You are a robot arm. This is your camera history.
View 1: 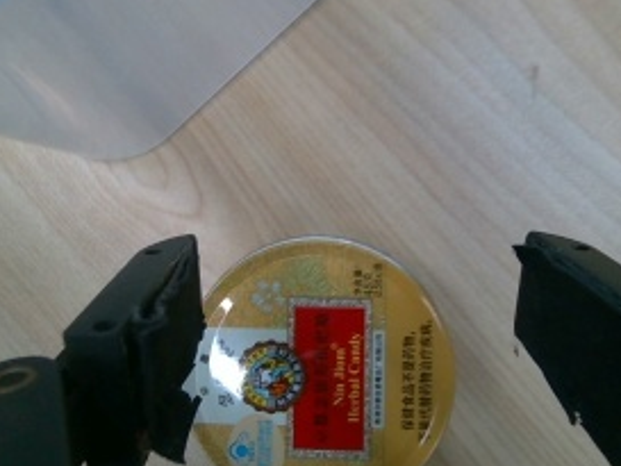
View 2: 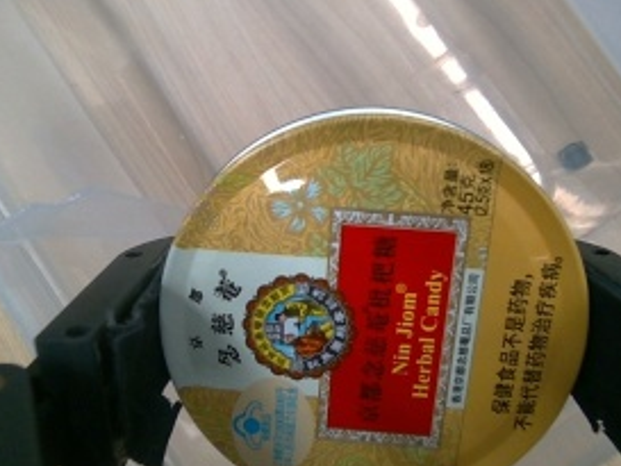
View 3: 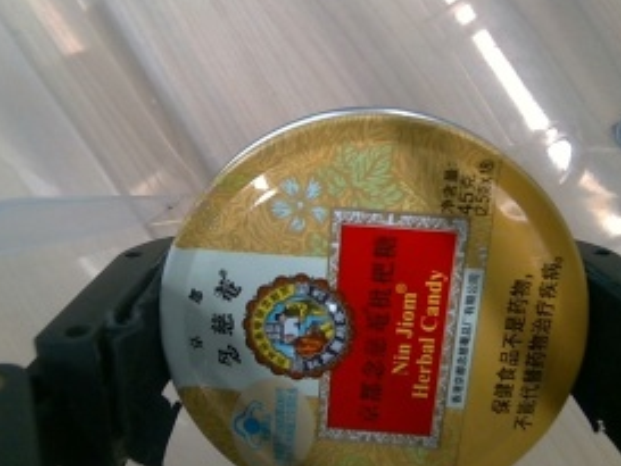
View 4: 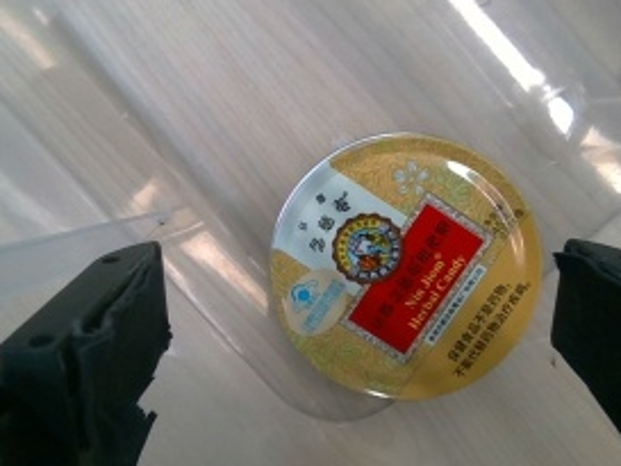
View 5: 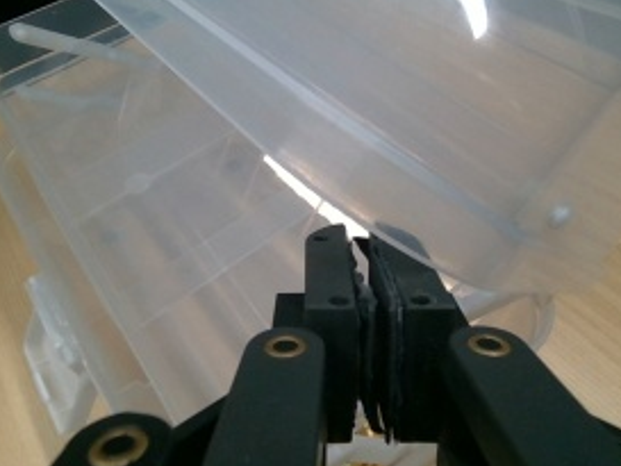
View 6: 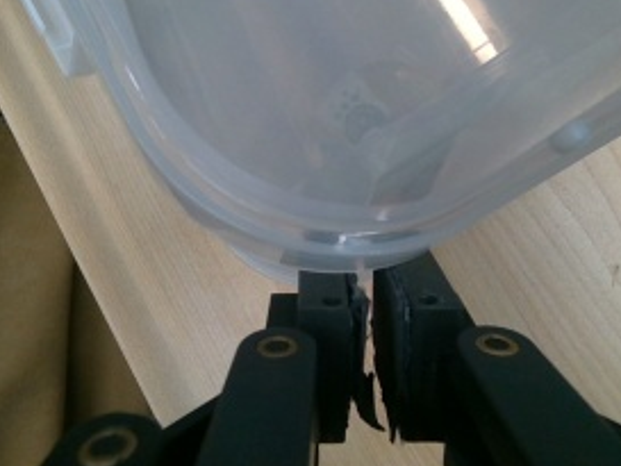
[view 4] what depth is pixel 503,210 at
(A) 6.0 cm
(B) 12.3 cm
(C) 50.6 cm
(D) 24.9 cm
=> (B)
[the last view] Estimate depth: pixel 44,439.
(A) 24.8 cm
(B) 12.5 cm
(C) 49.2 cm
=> (A)
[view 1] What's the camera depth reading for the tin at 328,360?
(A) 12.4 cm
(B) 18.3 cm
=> (A)
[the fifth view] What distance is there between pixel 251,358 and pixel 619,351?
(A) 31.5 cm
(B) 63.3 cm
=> (A)
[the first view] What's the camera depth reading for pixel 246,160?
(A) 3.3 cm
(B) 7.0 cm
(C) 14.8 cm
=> (C)
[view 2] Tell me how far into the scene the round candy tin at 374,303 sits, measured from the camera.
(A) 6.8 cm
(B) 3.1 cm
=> (A)
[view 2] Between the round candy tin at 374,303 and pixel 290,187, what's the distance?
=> 2.0 cm.
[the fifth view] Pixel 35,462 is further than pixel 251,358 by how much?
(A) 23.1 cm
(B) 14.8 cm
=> (A)
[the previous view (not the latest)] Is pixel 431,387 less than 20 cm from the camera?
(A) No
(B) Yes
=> (B)
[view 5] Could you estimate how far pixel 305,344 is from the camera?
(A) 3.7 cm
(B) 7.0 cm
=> (B)
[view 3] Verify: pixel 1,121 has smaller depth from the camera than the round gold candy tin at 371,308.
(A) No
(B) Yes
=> (A)
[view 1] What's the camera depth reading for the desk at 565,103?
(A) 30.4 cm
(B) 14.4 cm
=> (B)
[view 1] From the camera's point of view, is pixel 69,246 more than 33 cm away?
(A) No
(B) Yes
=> (A)
